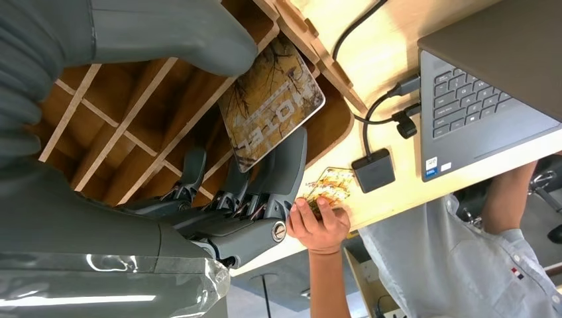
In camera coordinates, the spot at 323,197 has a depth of 42.4 cm.
